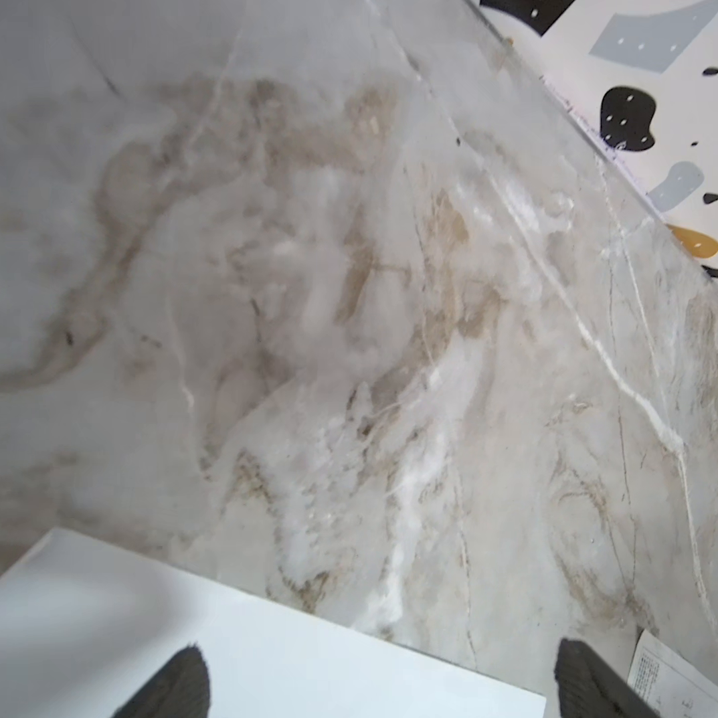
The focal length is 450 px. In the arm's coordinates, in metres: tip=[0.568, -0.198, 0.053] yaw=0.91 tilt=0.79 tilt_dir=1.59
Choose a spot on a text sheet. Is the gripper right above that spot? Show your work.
Text sheet: at (278, 662)
Spot straight below the gripper: (292, 613)
Error right in the picture ~ -0.004 m
Error up in the picture ~ -0.011 m
Picture right, in the arm's axes = (cos(yaw), sin(yaw)) = (cos(0.91), sin(0.91)) = (0.614, 0.790)
Picture up, in the arm's axes = (-sin(yaw), cos(yaw)) = (-0.790, 0.614)
Move = error right * picture right + error up * picture up = -0.004 * (0.614, 0.790) + (-0.011) * (-0.790, 0.614) = (0.006, -0.010) m
Goal = tip + move = (0.568, -0.198) + (0.006, -0.010) = (0.574, -0.208) m
Length of the move = sqrt(0.006**2 + (-0.010)**2) = 0.012 m
Lined up (within 0.02 m)? 0.012 < 0.02, so yes
